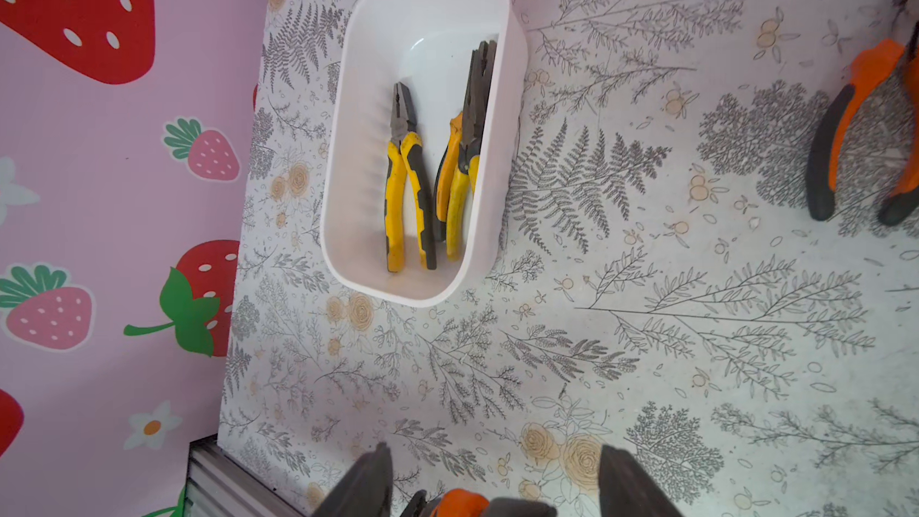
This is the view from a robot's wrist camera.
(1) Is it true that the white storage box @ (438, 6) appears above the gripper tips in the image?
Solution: yes
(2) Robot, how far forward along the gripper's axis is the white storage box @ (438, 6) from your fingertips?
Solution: 0.335 m
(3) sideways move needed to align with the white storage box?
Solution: left 0.050 m
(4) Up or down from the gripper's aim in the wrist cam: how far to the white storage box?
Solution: up 0.135 m
